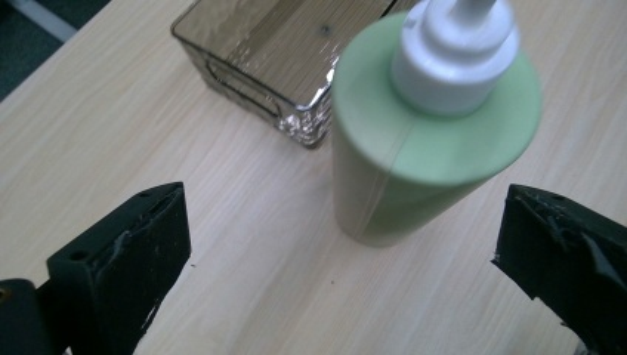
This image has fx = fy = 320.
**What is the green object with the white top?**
It is a pump bottle.

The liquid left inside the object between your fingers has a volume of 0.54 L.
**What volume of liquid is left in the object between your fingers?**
0.54 L

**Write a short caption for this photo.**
Gripper reaching toward items on a table

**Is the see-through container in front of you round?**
No, it's rectangular.

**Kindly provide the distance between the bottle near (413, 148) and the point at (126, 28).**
approx. 41.5 cm

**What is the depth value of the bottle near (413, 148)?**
approx. 11.4 cm

